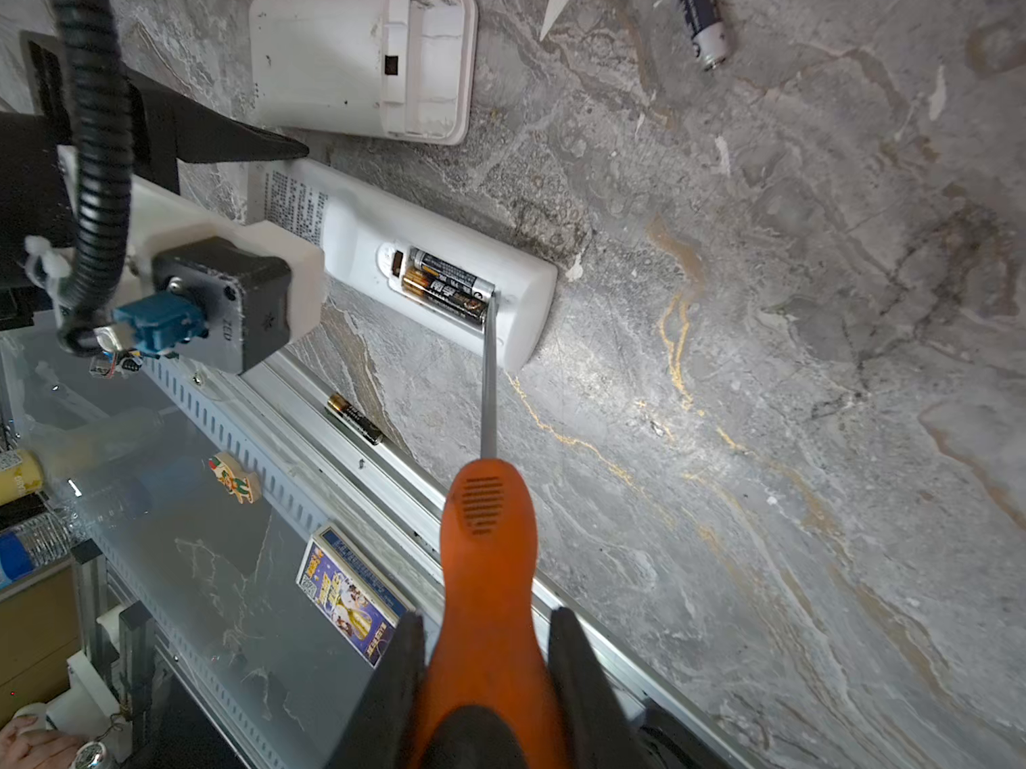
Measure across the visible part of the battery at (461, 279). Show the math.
Actual size: about 4.3 cm
Edge pixels: (410, 254), (490, 294)
Apparent size = sqrt((490 - 410)^2 + (294 - 254)^2) = 89 px
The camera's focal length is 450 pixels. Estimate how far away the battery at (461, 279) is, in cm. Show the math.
Depth = focal length * actual size / apparent size = 450 * 4.3 / 89 = 21.7 cm
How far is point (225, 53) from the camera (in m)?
0.265
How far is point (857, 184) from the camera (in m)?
0.145
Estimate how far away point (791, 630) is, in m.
0.193
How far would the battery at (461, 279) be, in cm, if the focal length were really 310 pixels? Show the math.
Depth = focal length * actual size / apparent size = 310 * 4.3 / 89 = 15.0 cm
